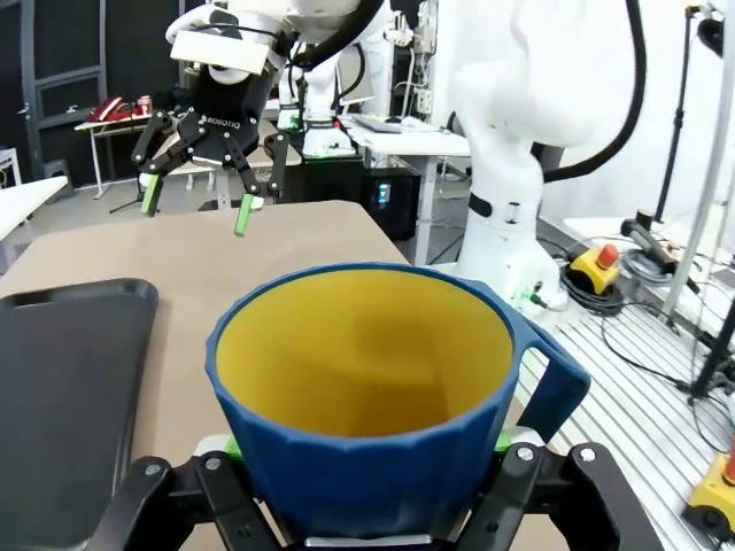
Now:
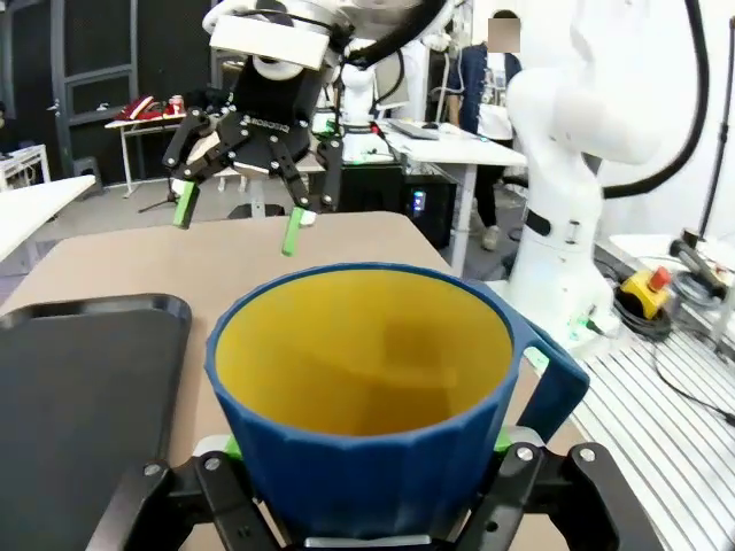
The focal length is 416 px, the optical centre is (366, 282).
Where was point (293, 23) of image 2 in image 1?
[241, 35]
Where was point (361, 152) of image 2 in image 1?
[323, 146]
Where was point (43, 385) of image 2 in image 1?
[27, 362]
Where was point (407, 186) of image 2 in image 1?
[371, 179]
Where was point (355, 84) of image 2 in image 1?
[316, 81]
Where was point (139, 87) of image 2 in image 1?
[108, 89]
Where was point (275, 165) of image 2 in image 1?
[227, 158]
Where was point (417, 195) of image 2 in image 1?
[382, 188]
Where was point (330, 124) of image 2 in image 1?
[294, 120]
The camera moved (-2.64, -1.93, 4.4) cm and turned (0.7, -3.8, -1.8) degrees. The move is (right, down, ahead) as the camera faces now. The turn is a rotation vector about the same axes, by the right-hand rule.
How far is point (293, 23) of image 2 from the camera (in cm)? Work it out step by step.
Same point in image 1: (241, 35)
Lens distortion: too large to triangulate
Depth by eye ≈ 28.0 cm
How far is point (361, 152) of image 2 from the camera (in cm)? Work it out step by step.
Same point in image 1: (323, 146)
Lens distortion: small
With the camera's turn undone = (323, 146) rotated by (-0.7, 3.8, 1.8) degrees = (355, 151)
Shift in x = 355 - 361 = -6 px, too small to triangulate
Depth by eye ≈ 161.6 cm
